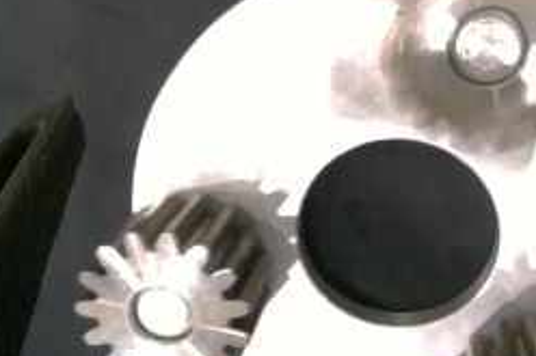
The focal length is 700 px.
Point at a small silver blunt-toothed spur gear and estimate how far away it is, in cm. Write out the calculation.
Pixel: (173, 281)
Endpoints: (108, 246), (248, 339)
Apparent size = √((248 - 108)² + (339 - 246)²) = 168 px
True size ≈ 3.8 cm
Depth = focal length · true size / apparent size = 700 · 3.8 / 168 = 15.8 cm
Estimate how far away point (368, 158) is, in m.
0.176
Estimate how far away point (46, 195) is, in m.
0.108
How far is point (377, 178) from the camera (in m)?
0.178
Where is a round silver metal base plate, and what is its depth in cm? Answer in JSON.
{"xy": [275, 98], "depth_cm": 17.0}
